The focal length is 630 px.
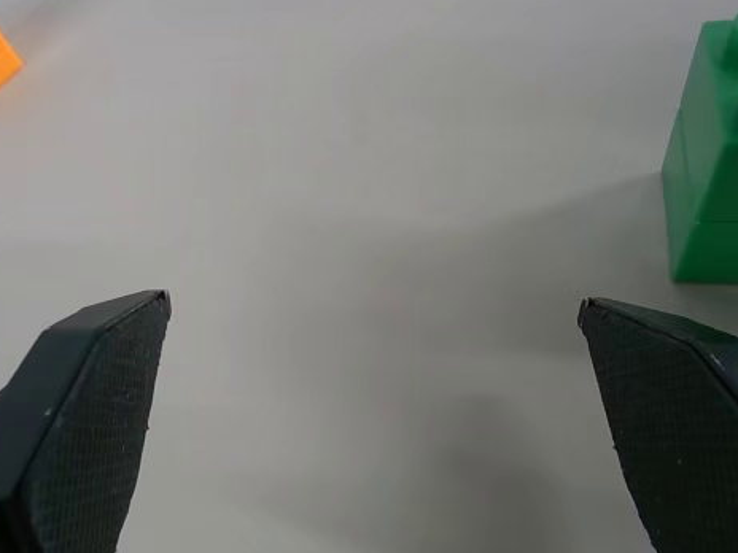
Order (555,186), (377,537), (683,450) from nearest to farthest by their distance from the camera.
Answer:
1. (683,450)
2. (377,537)
3. (555,186)

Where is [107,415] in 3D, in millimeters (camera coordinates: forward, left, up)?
(72, 31, -16)

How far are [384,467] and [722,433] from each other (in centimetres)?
6.1

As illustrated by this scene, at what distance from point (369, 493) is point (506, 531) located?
0.082 ft

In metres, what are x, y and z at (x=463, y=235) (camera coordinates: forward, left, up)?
(0.148, -0.022, 0.010)

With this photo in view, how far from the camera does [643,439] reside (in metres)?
0.083

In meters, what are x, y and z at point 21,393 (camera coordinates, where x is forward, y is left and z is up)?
(0.063, 0.036, -0.012)

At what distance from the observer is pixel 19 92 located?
24.5cm

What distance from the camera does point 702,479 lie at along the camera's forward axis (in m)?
0.071

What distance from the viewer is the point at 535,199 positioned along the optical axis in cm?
15.1

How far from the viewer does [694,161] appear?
0.123 metres

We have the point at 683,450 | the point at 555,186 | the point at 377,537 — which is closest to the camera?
the point at 683,450

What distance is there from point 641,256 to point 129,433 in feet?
0.352

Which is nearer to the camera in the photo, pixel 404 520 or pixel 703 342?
pixel 703 342

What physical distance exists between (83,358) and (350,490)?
6.2 cm

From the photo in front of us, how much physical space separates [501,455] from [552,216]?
2.42 inches

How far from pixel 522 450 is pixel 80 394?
0.074 m

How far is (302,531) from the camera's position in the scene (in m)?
0.110

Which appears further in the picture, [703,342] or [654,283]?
[654,283]

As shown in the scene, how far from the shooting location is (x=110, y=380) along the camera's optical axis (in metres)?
0.073

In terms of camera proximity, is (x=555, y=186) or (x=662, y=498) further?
(x=555, y=186)

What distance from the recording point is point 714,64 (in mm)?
115

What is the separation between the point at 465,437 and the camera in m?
0.114
